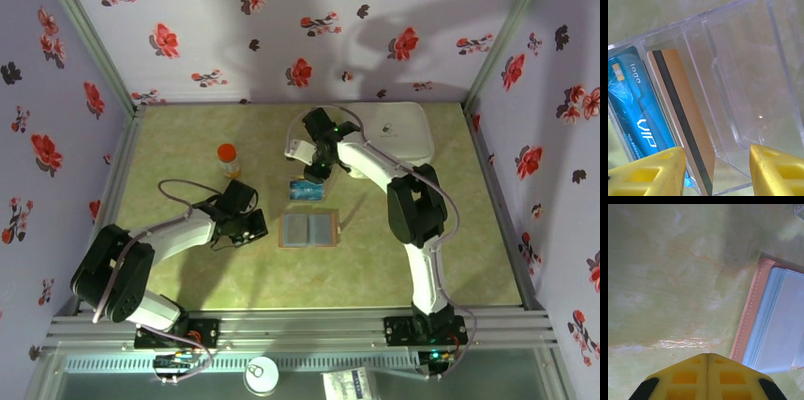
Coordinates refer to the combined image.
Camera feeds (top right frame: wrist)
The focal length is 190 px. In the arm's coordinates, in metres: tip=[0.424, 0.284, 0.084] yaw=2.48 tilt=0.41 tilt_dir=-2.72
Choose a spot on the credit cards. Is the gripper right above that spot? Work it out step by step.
Credit cards: pixel (631, 105)
Spot straight below the gripper: (705, 128)
Error right in the image ≈ -0.048 m
Error up in the image ≈ 0.021 m
Image right, in the arm's axes = (cos(yaw), sin(yaw)) = (cos(2.48), sin(2.48)) = (-0.789, 0.614)
Image up, in the arm's axes = (-sin(yaw), cos(yaw)) = (-0.614, -0.789)
Move = error right * image right + error up * image up = -0.048 * (-0.789, 0.614) + 0.021 * (-0.614, -0.789) = (0.025, -0.046) m
Target = tip + move = (0.424, 0.284) + (0.025, -0.046) = (0.449, 0.238) m
Length of the move = sqrt(0.025^2 + (-0.046)^2) = 0.052 m
Lined up (within 0.02 m)? 0.052 >= 0.02, so no
